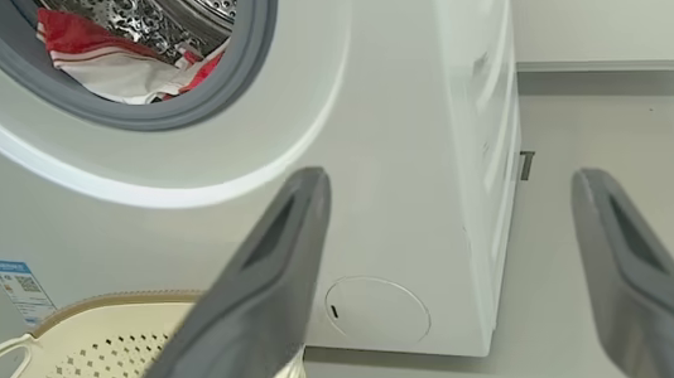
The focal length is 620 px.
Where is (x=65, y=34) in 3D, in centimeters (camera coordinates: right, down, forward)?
(-25.4, -14.7, 61.1)

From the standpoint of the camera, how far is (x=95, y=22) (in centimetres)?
69.3

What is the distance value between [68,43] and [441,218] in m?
0.39

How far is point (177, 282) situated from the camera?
67.3 centimetres

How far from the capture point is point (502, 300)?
70.8cm

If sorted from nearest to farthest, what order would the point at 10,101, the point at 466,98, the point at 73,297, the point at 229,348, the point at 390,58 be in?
the point at 229,348 → the point at 390,58 → the point at 466,98 → the point at 10,101 → the point at 73,297

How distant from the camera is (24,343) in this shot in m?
0.61

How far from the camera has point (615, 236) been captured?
0.277ft

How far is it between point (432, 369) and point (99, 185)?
376 mm

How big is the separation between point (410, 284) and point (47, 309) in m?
0.45

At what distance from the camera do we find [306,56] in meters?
0.49

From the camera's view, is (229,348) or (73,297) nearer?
(229,348)

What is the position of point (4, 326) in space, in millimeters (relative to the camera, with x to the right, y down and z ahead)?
(-412, 171, 855)

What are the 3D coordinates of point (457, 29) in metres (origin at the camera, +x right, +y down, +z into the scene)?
(0.093, -0.123, 0.465)

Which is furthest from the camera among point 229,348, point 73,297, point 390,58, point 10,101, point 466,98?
point 73,297

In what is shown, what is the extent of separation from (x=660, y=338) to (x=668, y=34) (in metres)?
1.02

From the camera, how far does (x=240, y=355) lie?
7.3 cm

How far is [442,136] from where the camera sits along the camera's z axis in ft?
1.55

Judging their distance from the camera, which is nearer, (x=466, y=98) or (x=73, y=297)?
(x=466, y=98)

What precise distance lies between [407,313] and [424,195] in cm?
14.6

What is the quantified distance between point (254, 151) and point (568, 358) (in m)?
0.37

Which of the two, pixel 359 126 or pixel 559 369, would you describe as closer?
pixel 359 126

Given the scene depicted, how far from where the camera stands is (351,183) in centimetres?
52.6
